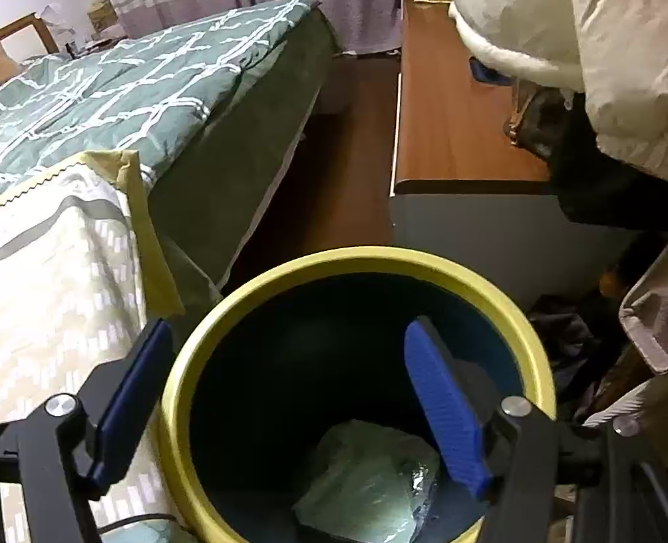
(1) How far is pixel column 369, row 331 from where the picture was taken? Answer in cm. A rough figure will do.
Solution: 34 cm
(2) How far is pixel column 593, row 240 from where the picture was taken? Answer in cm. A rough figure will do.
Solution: 57 cm
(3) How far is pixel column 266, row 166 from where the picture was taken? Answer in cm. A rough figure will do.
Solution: 119 cm
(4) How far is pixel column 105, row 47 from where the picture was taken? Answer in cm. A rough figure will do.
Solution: 248 cm
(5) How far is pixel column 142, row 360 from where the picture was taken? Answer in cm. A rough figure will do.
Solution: 9 cm
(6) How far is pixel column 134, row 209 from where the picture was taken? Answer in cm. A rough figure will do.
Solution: 43 cm
